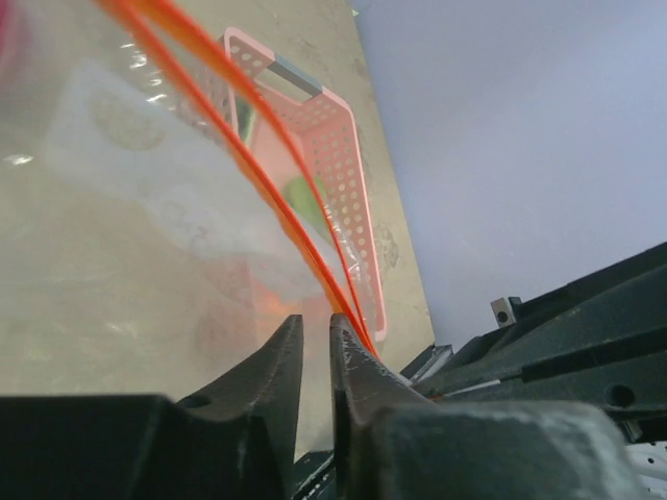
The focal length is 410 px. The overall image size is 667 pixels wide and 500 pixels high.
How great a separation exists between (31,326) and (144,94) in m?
0.219

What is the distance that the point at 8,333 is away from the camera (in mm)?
244

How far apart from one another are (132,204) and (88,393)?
0.147m

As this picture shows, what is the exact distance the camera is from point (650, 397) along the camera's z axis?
0.143 metres

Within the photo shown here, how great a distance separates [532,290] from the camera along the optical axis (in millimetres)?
733

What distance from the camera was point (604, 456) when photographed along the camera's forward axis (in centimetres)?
3.2

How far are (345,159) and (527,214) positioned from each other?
399 mm

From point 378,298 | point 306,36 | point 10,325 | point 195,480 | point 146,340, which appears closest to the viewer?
point 195,480

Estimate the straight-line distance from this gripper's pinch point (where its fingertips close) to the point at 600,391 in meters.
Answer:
0.109

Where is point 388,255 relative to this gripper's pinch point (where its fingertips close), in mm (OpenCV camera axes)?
(94, -21, 558)

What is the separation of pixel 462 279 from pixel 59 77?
694mm

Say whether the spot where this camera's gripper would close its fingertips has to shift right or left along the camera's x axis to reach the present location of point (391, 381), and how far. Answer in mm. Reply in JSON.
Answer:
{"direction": "right", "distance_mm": 20}

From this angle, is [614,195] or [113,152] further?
[614,195]

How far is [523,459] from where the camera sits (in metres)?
0.032

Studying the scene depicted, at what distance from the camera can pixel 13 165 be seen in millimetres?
265

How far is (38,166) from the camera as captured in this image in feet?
0.911

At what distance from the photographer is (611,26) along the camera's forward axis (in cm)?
64.1

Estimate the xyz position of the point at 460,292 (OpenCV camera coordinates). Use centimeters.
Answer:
(24.0, 7.6, 80.0)

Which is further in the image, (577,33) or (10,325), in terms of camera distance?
(577,33)

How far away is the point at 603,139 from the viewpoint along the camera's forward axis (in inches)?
25.88

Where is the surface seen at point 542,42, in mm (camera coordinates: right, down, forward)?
(352, -365, 692)

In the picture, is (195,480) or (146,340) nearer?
(195,480)

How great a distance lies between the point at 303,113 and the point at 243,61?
11.8 cm

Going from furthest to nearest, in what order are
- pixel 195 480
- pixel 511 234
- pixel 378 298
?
pixel 511 234
pixel 378 298
pixel 195 480

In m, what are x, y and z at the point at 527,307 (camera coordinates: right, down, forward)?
(0.101, 0.029, 0.216)

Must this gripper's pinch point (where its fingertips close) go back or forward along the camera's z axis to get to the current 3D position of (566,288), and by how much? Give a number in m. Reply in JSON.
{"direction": "forward", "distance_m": 0.044}

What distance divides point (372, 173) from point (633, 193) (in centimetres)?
42.3
